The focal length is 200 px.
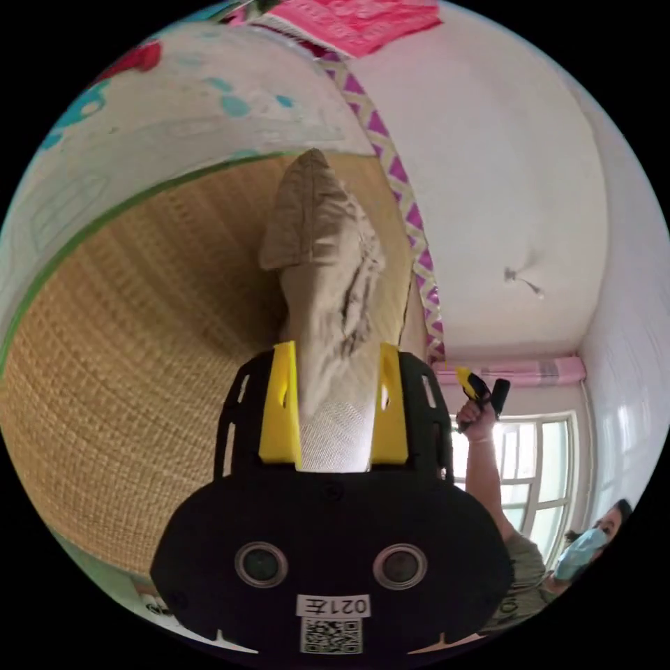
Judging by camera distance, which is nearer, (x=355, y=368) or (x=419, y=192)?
(x=355, y=368)

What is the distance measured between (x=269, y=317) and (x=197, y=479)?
270 mm

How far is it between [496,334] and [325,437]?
2.20 metres

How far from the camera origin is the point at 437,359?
7.761 ft

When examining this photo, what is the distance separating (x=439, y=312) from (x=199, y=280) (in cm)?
205.6

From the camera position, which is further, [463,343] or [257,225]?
[463,343]

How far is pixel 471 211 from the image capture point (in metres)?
1.05

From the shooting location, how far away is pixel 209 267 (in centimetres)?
22.3

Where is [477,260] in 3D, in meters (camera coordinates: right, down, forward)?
(1.163, -0.663, 1.309)

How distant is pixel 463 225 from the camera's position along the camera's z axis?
3.809ft

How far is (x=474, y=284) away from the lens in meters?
1.48

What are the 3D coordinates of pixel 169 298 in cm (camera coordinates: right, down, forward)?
(-19.7, -5.0, 17.9)

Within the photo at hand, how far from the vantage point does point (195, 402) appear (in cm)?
20.2

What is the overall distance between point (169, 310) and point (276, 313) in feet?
0.56

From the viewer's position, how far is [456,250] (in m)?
1.33

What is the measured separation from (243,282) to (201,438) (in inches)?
8.96

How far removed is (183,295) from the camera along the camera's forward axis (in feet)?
0.64

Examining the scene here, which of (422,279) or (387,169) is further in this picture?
(422,279)

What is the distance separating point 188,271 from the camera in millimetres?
197

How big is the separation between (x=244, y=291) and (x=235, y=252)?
0.200 ft

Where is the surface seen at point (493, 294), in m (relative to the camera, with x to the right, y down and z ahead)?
(1.446, -0.429, 1.443)

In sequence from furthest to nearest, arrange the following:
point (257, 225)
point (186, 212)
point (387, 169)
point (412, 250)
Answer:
point (412, 250) → point (387, 169) → point (257, 225) → point (186, 212)

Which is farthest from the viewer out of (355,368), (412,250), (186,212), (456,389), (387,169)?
(456,389)
